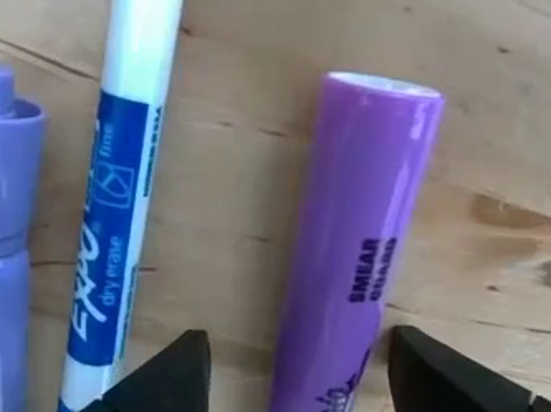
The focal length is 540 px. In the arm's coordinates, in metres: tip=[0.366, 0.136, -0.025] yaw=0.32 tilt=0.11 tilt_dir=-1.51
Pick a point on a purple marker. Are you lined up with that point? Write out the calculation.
Purple marker: pixel (344, 290)
Going straight down, the gripper lands at: (300, 350)
Error right in the image ≈ 0.005 m
Error up in the image ≈ 0.022 m
Image right, in the arm's axes = (cos(yaw), sin(yaw)) = (cos(0.32), sin(0.32)) = (0.949, 0.315)
Image up, in the arm's axes = (-sin(yaw), cos(yaw)) = (-0.315, 0.949)
Move = error right · image right + error up · image up = 0.005 · (0.949, 0.315) + 0.022 · (-0.315, 0.949) = (-0.002, 0.022) m
New position = tip + move = (0.366, 0.136) + (-0.002, 0.022) = (0.364, 0.158) m
Length of the move = √((-0.002)² + 0.022²) = 0.022 m
Lined up (within 0.02 m)? 0.022 ≥ 0.02, so no
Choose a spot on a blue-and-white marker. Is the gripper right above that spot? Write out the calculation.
Blue-and-white marker: pixel (121, 174)
Going straight down, the gripper lands at: (300, 350)
Error right in the image ≈ -0.030 m
Error up in the image ≈ 0.040 m
Image right, in the arm's axes = (cos(yaw), sin(yaw)) = (cos(0.32), sin(0.32)) = (0.949, 0.315)
Image up, in the arm's axes = (-sin(yaw), cos(yaw)) = (-0.315, 0.949)
Move = error right · image right + error up · image up = -0.030 · (0.949, 0.315) + 0.040 · (-0.315, 0.949) = (-0.041, 0.029) m
New position = tip + move = (0.366, 0.136) + (-0.041, 0.029) = (0.325, 0.165) m
Length of the move = √((-0.041)² + 0.029²) = 0.050 m
Lined up (within 0.02 m)? 0.050 ≥ 0.02, so no
